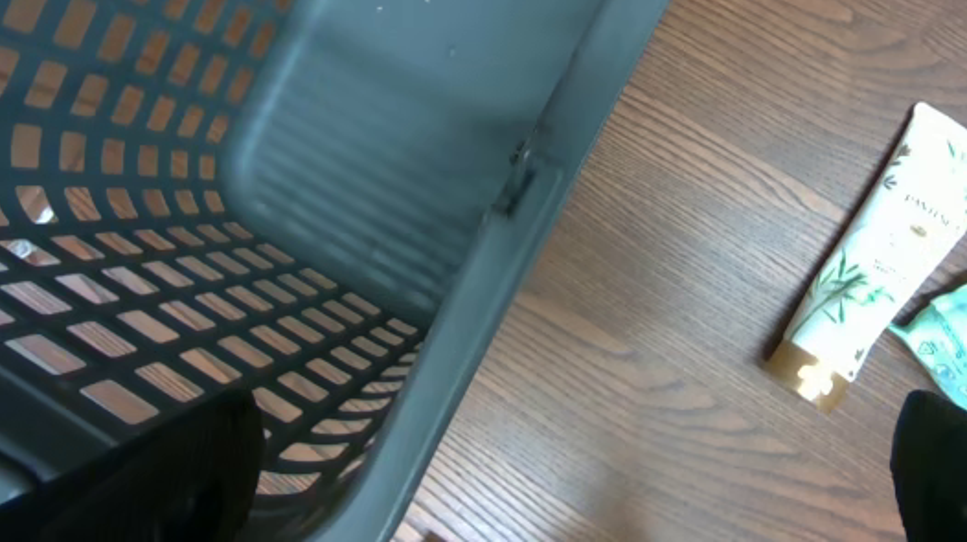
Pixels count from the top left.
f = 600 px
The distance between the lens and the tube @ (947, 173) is 39 cm.
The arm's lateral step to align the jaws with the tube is 25 cm to the right.
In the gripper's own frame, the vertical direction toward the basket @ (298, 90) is down.
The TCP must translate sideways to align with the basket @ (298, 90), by 21 cm to the left.
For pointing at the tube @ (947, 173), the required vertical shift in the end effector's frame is down.
